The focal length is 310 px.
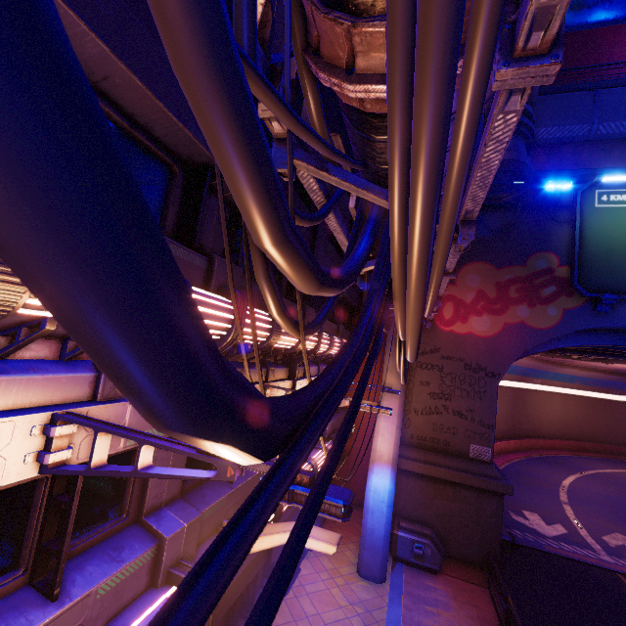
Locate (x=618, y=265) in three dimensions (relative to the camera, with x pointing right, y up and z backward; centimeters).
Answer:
(1398, 217, -1432)

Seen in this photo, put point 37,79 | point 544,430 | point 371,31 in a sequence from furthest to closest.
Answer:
point 544,430, point 371,31, point 37,79

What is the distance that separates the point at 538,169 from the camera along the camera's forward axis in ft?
60.4

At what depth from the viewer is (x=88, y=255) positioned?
38 cm

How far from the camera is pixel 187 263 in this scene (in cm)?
504

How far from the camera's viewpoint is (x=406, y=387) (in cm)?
1684

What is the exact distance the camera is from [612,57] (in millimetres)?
25828

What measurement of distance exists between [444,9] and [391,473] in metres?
14.7

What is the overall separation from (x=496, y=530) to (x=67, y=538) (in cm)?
1714

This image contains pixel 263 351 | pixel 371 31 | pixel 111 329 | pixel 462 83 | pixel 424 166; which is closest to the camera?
pixel 111 329

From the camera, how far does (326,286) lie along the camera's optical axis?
2.04m

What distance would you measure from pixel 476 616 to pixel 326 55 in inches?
665

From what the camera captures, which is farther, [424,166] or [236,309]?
[236,309]

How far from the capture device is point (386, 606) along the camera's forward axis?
1127 cm

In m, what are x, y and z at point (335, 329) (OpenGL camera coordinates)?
(1.08, -0.76, -14.77)

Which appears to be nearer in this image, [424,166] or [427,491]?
[424,166]

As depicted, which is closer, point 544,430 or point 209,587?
point 209,587

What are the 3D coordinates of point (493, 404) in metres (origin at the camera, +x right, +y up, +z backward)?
(8.95, -4.53, -15.52)

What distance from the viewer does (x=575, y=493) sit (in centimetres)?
2659

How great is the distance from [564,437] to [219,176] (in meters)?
58.2

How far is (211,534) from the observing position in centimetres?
643

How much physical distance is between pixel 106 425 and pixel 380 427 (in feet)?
43.0

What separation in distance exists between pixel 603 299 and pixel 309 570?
17284 mm
